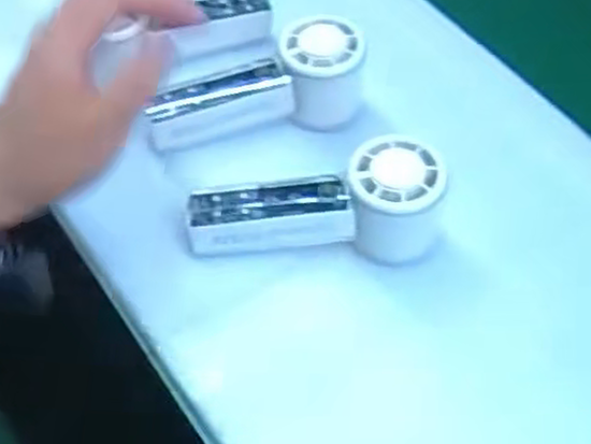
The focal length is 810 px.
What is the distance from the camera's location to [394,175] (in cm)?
46.1

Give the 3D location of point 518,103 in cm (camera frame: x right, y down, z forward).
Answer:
(15.9, -8.4, 56.8)

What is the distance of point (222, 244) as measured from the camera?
18.93 inches

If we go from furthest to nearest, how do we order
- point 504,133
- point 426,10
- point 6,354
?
1. point 6,354
2. point 426,10
3. point 504,133

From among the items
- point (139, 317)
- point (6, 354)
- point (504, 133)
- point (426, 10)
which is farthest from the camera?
point (6, 354)

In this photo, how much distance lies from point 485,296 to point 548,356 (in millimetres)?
51

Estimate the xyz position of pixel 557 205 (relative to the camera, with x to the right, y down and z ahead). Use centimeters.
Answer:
(17.2, -1.1, 52.4)

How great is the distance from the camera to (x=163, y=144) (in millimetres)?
531

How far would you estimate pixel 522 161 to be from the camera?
0.542 m

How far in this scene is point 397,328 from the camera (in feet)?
1.571

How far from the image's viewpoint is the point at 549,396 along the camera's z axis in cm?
45.4

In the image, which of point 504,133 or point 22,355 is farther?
point 22,355

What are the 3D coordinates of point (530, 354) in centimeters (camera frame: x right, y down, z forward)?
(13.7, 7.7, 46.7)

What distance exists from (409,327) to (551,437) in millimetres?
99

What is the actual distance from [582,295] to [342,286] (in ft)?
0.478

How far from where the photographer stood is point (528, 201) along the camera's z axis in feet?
1.732

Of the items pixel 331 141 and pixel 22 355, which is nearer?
pixel 331 141

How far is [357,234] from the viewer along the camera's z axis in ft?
1.595

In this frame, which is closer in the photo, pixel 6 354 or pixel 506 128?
pixel 506 128

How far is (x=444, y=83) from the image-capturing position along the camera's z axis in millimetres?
590

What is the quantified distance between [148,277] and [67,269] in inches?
28.96

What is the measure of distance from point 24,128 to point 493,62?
1.145 ft

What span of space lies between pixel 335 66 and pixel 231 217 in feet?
0.416
